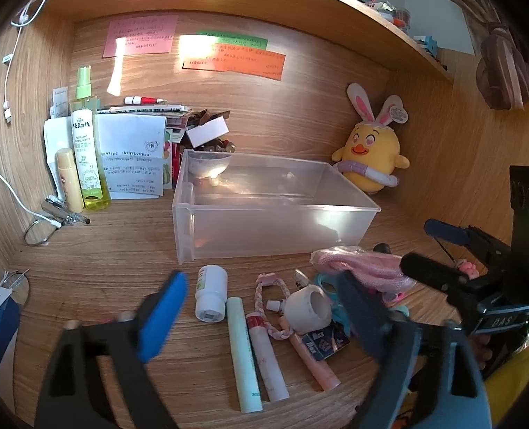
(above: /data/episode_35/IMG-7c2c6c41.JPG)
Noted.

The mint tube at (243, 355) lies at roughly 13.8 cm from the camera.
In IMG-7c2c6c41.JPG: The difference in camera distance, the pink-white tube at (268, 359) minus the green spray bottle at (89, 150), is -6.7 cm.
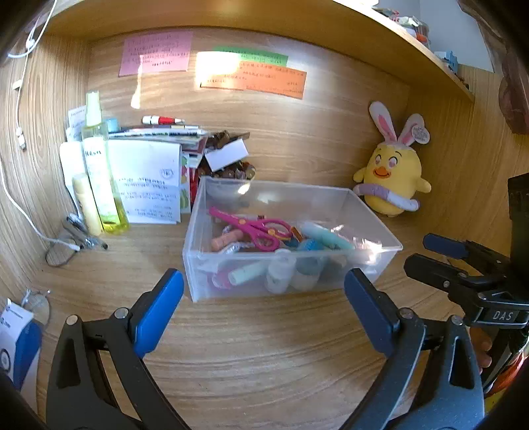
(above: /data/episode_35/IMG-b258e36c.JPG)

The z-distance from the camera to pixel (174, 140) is 24.3 cm.
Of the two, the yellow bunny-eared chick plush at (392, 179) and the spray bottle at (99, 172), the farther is the yellow bunny-eared chick plush.
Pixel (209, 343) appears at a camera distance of 16.5 cm.
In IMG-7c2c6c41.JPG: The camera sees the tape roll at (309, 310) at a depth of 15.0 cm.
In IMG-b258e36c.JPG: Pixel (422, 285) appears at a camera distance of 25.5 cm.
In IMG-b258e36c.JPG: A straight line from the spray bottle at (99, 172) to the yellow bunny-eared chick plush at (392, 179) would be 52.2 cm long.
